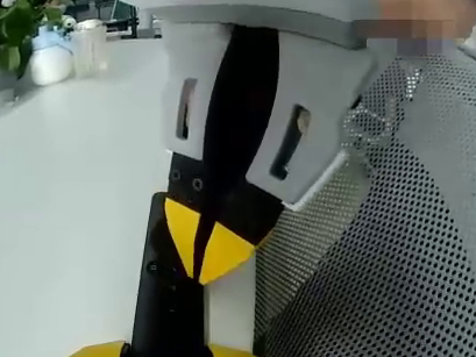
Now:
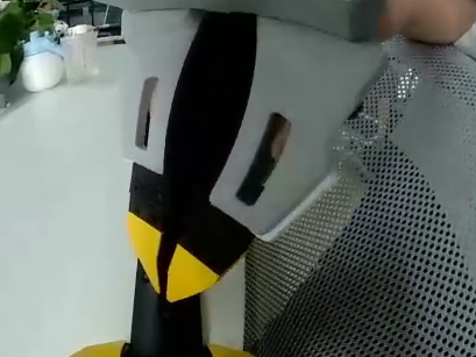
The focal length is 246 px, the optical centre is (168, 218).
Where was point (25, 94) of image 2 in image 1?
[33, 88]
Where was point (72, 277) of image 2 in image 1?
[80, 271]
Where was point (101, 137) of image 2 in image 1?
[111, 132]
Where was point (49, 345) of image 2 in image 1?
[55, 339]
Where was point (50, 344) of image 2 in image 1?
[56, 338]
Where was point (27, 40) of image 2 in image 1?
[36, 34]
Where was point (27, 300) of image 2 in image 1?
[34, 293]
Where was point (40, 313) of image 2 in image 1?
[46, 306]
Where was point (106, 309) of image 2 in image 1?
[113, 304]
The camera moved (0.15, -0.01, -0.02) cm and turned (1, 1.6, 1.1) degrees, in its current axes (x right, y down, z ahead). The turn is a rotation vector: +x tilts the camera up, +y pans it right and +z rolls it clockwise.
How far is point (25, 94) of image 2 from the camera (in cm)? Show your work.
Match in image 1: (33, 88)
Lens distortion: too large to triangulate
Depth: about 45.3 cm
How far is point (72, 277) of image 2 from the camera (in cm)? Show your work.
Match in image 1: (80, 271)
Lens distortion: too large to triangulate
Depth: about 16.0 cm
